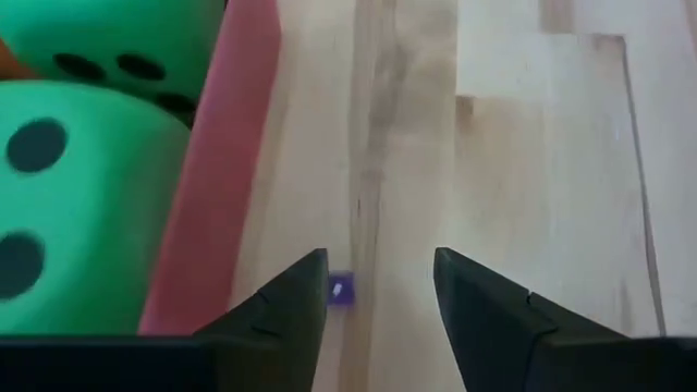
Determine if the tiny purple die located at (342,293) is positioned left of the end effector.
Yes
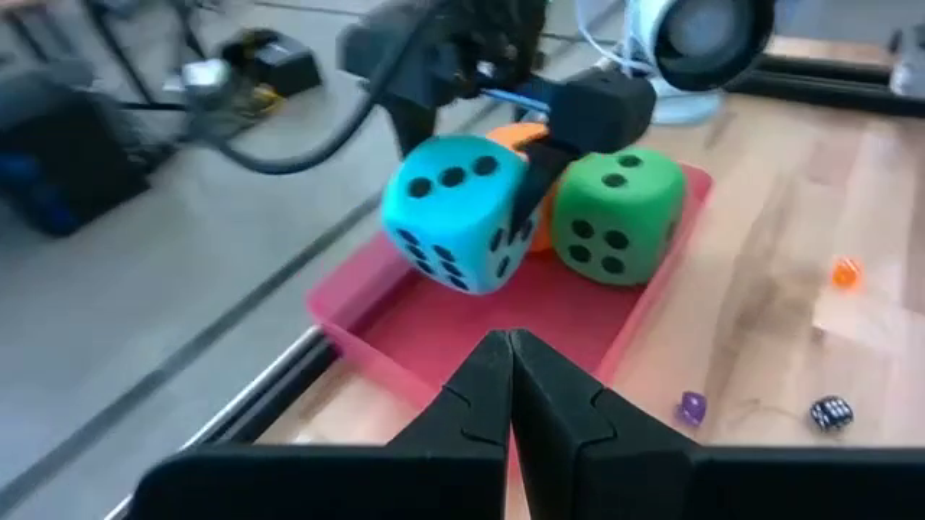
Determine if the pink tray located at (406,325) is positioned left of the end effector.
Yes
